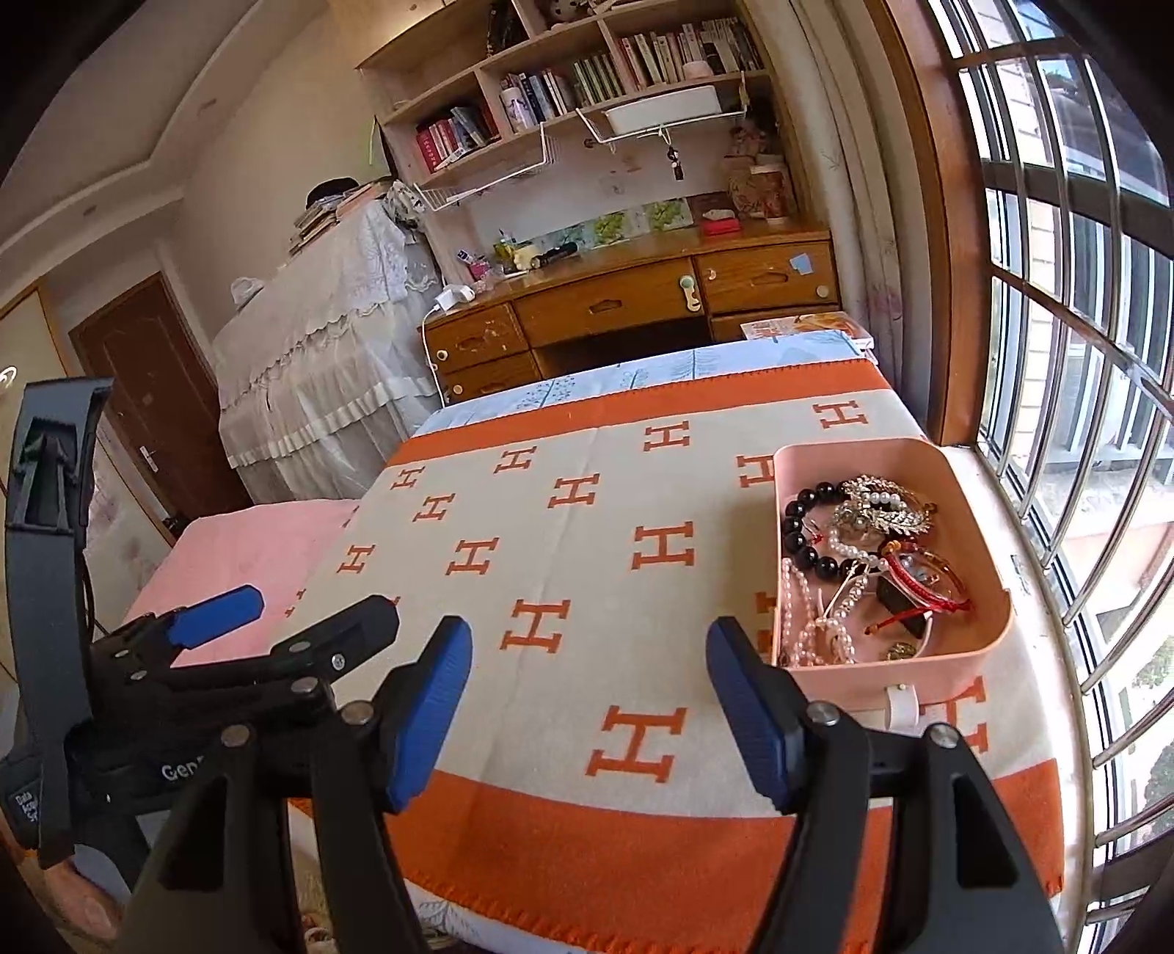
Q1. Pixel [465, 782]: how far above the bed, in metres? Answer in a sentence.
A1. Its height is 0.000 meters.

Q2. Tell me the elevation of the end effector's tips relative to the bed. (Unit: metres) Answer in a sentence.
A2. I'd estimate 0.130 meters.

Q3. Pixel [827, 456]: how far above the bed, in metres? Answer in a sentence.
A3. It's 0.034 meters up.

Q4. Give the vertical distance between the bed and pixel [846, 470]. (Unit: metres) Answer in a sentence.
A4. Its height is 0.022 meters.

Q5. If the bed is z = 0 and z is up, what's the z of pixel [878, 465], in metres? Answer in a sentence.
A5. Its height is 0.023 meters.

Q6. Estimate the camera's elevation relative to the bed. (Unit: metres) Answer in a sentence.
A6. The camera is at 0.234 meters.

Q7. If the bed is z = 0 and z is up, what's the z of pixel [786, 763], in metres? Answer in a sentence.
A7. It's 0.150 meters up.

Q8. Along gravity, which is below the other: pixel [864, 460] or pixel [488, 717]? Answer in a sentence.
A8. It's pixel [488, 717].

